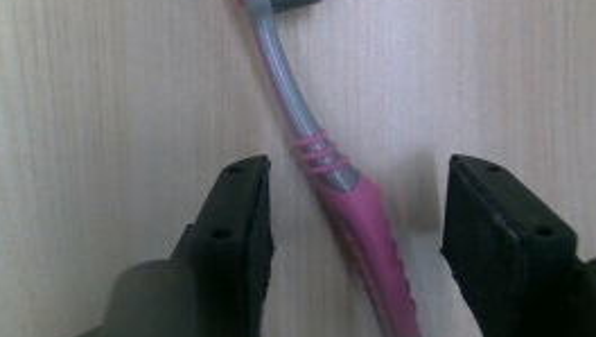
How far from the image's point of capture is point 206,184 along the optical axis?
11.4 cm

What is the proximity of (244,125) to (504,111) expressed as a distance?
62 millimetres

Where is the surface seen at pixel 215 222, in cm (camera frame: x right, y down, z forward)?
(-1.2, 0.8, 7.3)

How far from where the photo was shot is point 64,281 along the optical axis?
11.4 centimetres

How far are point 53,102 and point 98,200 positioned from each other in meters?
0.024

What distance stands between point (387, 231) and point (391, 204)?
0.023 meters

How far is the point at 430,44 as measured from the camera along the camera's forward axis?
0.378ft

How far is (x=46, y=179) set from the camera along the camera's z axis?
11.2cm

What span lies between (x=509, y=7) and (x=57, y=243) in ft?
0.391

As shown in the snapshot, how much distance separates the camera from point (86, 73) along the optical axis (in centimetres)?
11.1

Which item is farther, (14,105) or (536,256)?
(14,105)

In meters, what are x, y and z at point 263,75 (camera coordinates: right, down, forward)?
(-0.008, -0.021, 0.114)

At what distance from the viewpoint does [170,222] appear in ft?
0.374

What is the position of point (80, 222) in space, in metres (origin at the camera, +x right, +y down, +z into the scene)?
(-0.049, 0.012, 0.113)

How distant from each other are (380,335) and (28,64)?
10.3 cm

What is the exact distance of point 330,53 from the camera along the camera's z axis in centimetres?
11.4

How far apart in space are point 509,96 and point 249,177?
69 mm

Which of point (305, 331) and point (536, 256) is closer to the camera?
point (536, 256)

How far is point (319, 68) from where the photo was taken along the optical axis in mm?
114

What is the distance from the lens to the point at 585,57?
0.384ft

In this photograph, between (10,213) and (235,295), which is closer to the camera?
(235,295)
